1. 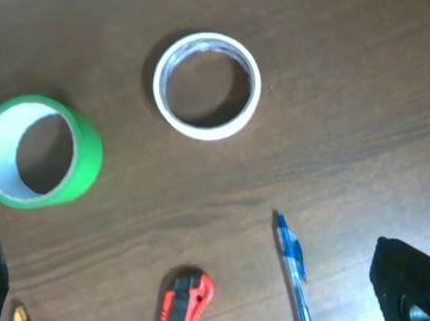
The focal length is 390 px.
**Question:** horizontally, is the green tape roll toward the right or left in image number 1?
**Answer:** Left

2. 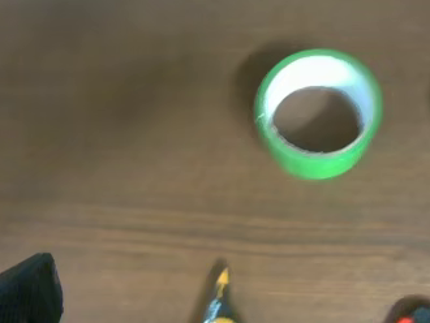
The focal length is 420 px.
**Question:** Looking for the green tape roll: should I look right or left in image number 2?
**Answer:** Right

